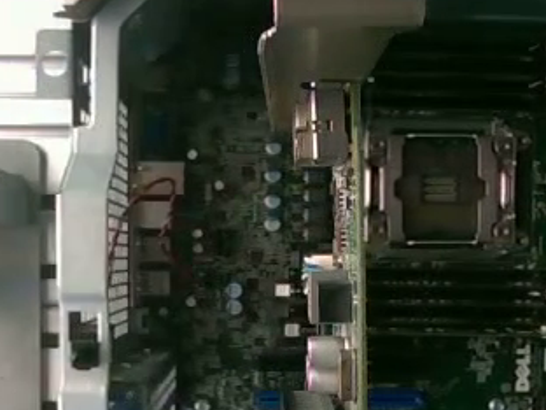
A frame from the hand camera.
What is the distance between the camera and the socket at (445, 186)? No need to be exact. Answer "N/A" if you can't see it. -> 15 inches or so.
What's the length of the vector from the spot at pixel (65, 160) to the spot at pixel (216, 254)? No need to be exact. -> The distance is about 4 inches.
